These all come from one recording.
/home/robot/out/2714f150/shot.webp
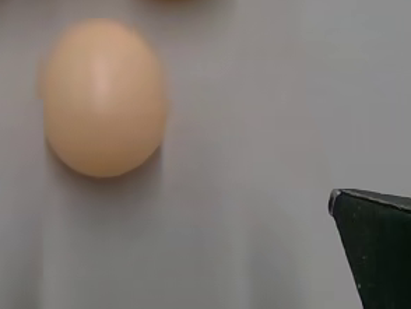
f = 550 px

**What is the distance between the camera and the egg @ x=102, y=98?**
0.152 m

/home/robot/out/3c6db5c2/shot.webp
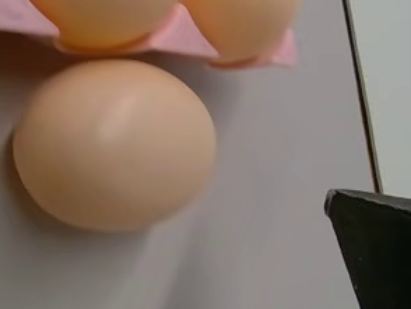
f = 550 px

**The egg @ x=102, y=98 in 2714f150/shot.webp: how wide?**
0.036 m

